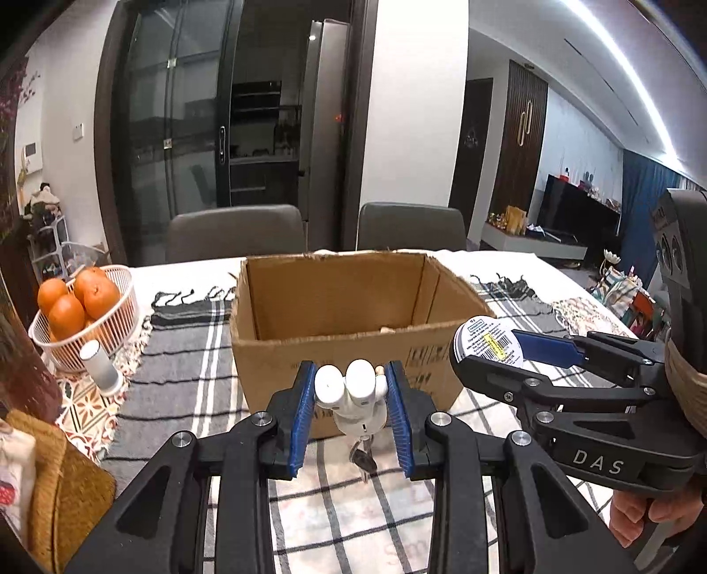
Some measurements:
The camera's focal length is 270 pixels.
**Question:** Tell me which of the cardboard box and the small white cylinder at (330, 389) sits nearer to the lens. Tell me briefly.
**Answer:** Closer: the small white cylinder

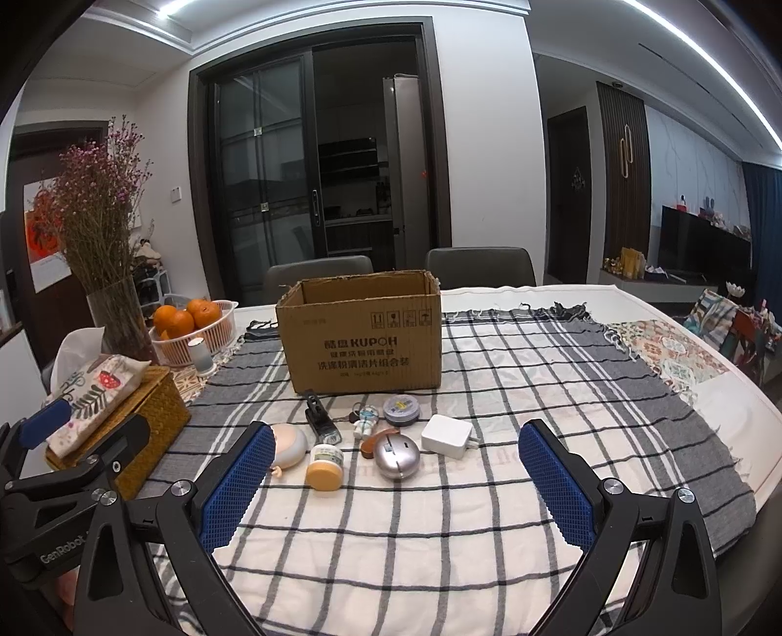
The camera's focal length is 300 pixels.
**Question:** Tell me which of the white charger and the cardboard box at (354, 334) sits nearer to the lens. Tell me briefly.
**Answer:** Closer: the white charger

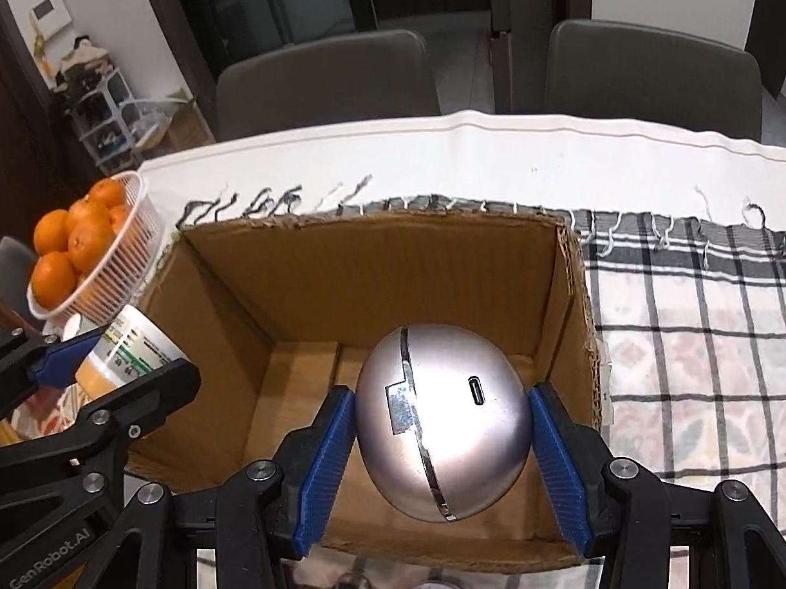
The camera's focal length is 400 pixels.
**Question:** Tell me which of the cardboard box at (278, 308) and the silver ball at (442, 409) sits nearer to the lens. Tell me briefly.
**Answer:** Closer: the silver ball

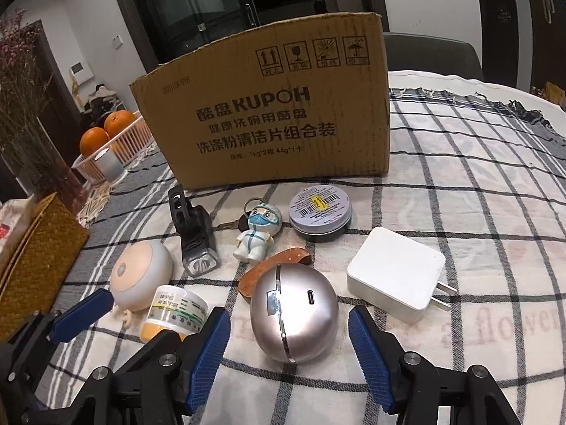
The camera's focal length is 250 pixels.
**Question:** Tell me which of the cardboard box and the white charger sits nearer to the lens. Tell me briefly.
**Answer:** Closer: the white charger

